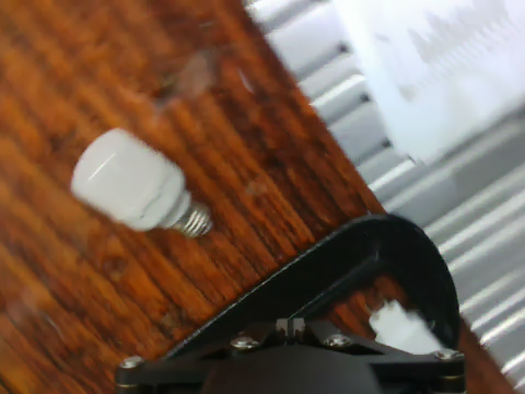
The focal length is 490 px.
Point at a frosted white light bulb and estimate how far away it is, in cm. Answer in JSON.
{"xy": [128, 181], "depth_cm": 30.2}
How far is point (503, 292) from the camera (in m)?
0.424
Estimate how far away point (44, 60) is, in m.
0.322
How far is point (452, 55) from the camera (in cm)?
36.1
